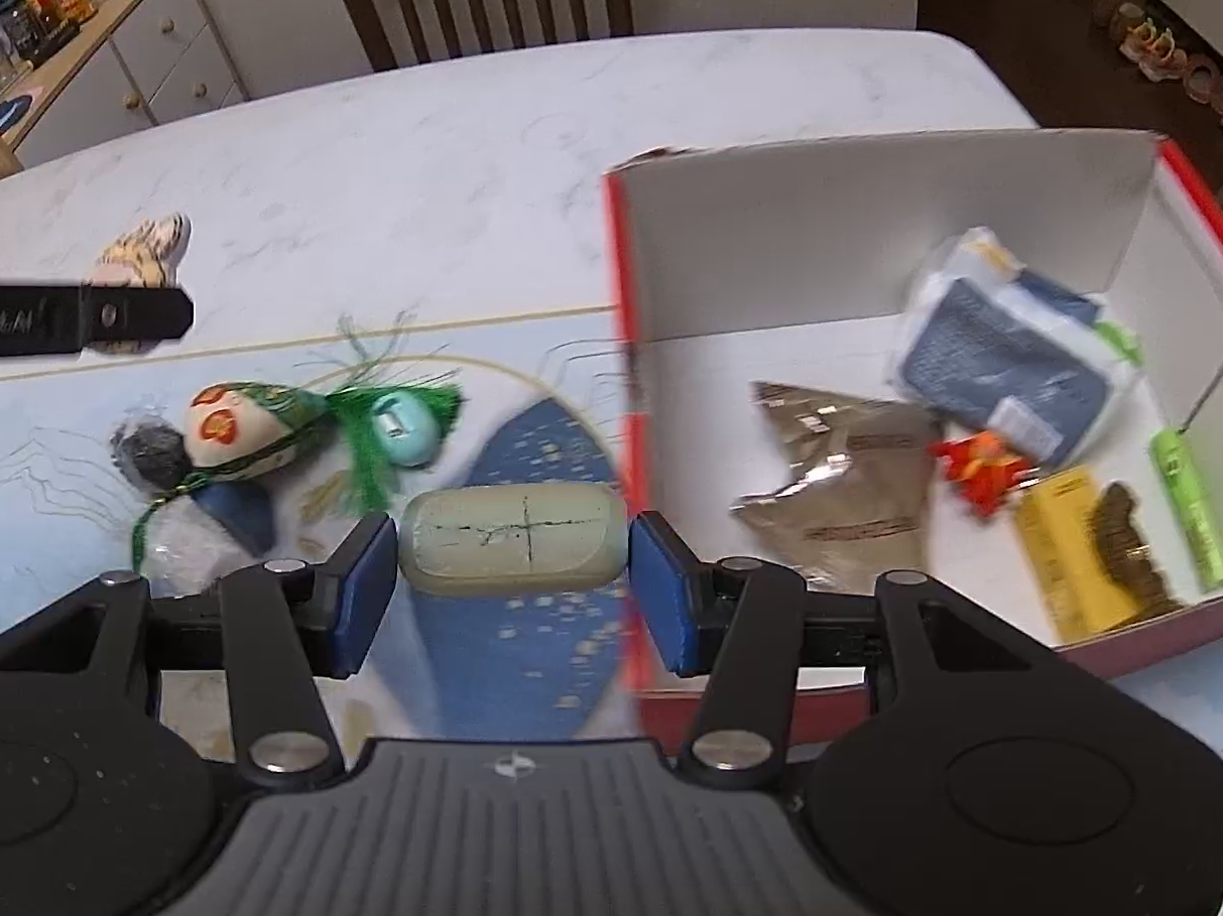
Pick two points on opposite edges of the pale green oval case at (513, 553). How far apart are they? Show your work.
True span: about 2.2 cm
Endpoints: (510, 484), (516, 595)
Span in pixels = sqrt((516 - 510)^2 + (595 - 484)^2) = 111 px
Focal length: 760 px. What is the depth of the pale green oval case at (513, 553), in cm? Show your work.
Distance from the camera = focal length * true span / span in pixels = 760 * 2.2 / 111 = 15.1 cm
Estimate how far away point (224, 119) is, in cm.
65.3
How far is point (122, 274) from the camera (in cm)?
23.6
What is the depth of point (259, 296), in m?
0.47
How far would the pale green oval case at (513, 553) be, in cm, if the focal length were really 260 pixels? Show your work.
Distance from the camera = focal length * true span / span in pixels = 260 * 2.2 / 111 = 5.2 cm
